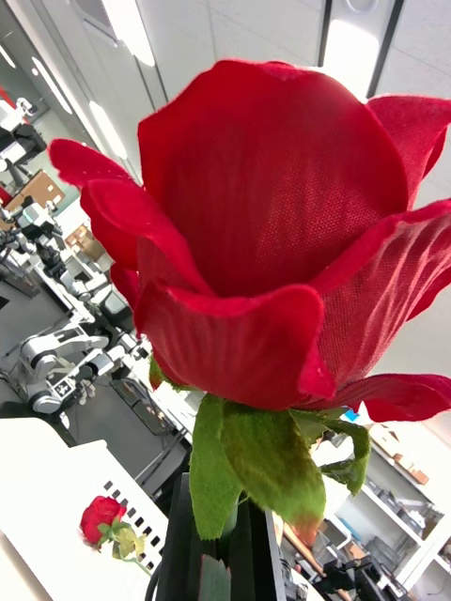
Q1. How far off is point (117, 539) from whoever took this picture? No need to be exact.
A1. Its depth is about 70 centimeters.

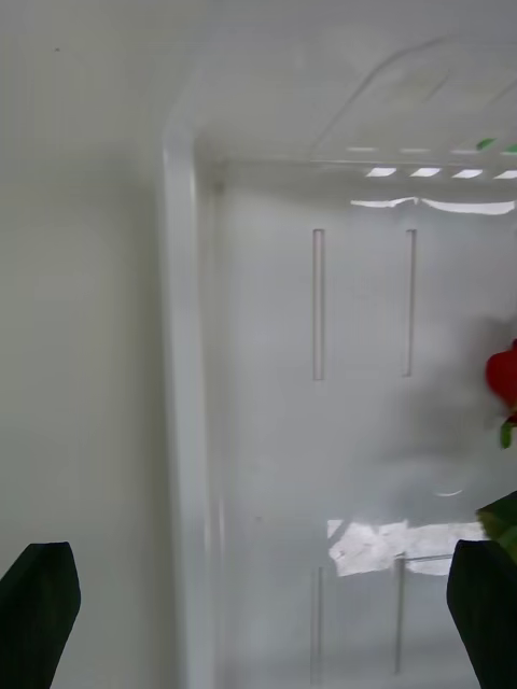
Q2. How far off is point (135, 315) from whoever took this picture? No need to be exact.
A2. Its depth is about 21 centimeters.

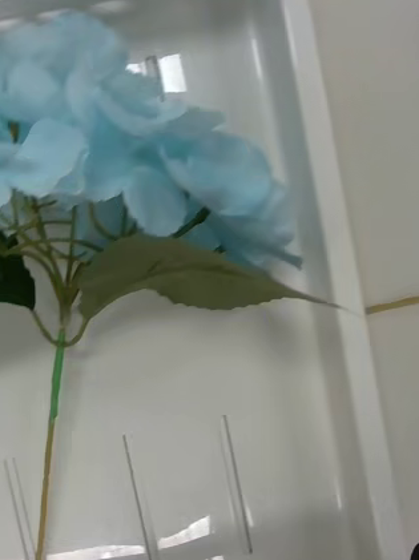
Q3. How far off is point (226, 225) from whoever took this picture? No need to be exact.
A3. Its depth is about 23 centimeters.

